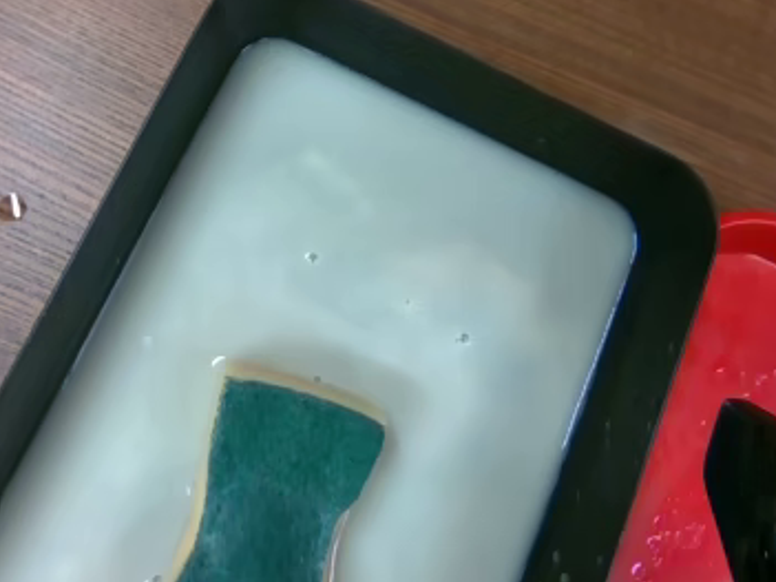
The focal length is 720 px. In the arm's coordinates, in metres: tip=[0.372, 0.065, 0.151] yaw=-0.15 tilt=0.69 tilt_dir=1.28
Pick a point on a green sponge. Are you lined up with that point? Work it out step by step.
Green sponge: at (297, 439)
Where the gripper would land if lowered straight down: (292, 386)
Offset right in the image ≈ 0.002 m
Offset up in the image ≈ -0.017 m
Image right, in the arm's axes = (cos(yaw), sin(yaw)) = (cos(-0.15), sin(-0.15)) = (0.989, -0.149)
Image up, in the arm's axes = (-sin(yaw), cos(yaw)) = (0.149, 0.989)
Move = offset right × image right + offset up × image up = 0.002 × (0.989, -0.149) + (-0.017) × (0.149, 0.989) = (-0.001, -0.017) m
Target = tip + move = (0.372, 0.065) + (-0.001, -0.017) = (0.371, 0.048) m
Distance to move = √((-0.001)² + (-0.017)²) = 0.017 m
Lined up (within 0.02 m)? 0.017 < 0.02, so yes
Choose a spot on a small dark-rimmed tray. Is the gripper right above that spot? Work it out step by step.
Small dark-rimmed tray: at (277, 5)
Where the gripper would land if lowered straight down: (292, 386)
Offset right in the image ≈ -0.011 m
Offset up in the image ≈ 0.131 m
Image right, in the arm's axes = (cos(yaw), sin(yaw)) = (cos(-0.15), sin(-0.15)) = (0.989, -0.149)
Image up, in the arm's axes = (-sin(yaw), cos(yaw)) = (0.149, 0.989)
Move = offset right × image right + offset up × image up = -0.011 × (0.989, -0.149) + 0.131 × (0.149, 0.989) = (0.009, 0.131) m
Target = tip + move = (0.372, 0.065) + (0.009, 0.131) = (0.381, 0.196) m
Distance to move = √(0.009² + 0.131²) = 0.131 m
Lined up (within 0.02 m)? 0.131 ≥ 0.02, so no
